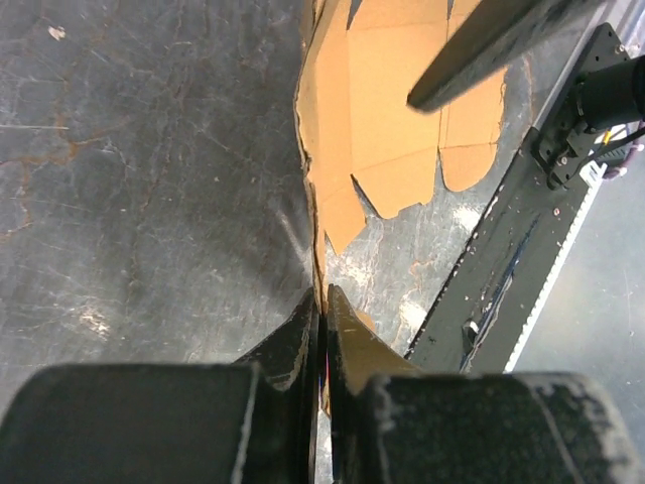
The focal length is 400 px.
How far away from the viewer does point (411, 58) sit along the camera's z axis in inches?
12.23

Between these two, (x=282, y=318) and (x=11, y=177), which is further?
(x=282, y=318)

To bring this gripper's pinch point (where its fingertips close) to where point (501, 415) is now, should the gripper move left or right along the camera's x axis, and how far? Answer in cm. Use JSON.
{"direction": "right", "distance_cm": 1.6}

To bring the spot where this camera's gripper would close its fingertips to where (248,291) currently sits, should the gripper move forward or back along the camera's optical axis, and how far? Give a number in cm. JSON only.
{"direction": "forward", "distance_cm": 13.9}

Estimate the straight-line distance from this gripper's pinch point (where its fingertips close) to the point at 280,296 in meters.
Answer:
0.155

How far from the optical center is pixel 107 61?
24.4 cm

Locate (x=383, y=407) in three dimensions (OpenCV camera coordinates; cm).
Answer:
(0.4, 1.3, 3.2)

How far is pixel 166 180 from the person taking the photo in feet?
0.858

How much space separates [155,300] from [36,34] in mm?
172

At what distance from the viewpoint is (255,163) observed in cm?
28.8

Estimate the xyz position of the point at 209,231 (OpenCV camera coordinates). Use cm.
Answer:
(-8.3, -0.8, 27.5)

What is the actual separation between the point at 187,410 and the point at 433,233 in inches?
13.69

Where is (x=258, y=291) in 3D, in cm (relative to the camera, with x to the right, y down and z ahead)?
(-5.2, 3.6, 29.1)

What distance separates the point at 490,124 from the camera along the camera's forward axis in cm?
38.2

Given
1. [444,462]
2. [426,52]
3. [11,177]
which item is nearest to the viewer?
[444,462]

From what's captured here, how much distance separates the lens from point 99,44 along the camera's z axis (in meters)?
0.242

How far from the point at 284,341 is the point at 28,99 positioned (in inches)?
9.36

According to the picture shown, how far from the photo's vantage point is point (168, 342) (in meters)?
0.265

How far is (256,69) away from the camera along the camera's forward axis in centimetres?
28.5

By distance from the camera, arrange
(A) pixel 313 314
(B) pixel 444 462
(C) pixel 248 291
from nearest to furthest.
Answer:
(B) pixel 444 462 → (A) pixel 313 314 → (C) pixel 248 291

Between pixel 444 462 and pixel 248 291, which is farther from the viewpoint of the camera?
pixel 248 291

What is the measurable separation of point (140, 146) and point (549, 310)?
0.429m

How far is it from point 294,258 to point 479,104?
0.232 m

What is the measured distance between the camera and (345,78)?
287 millimetres

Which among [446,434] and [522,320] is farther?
[522,320]

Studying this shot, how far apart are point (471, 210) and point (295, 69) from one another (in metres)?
0.208

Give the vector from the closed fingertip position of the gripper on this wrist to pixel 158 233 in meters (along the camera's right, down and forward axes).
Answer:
(-0.110, -0.026, 0.112)
